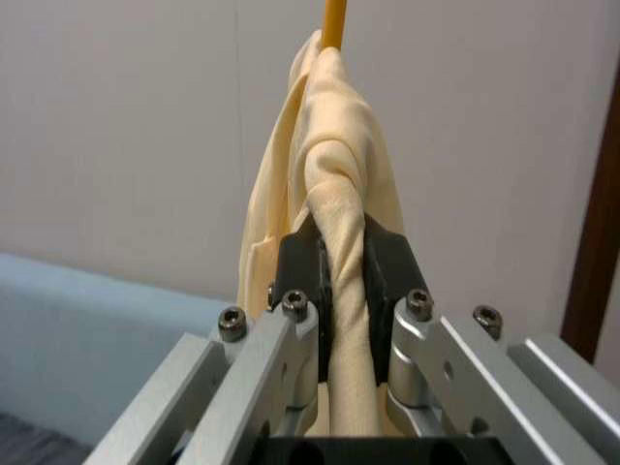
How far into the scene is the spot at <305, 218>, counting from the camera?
13.0 centimetres

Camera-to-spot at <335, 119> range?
13.6 centimetres

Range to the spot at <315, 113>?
13.8 centimetres

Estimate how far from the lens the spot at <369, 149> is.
14.3 centimetres

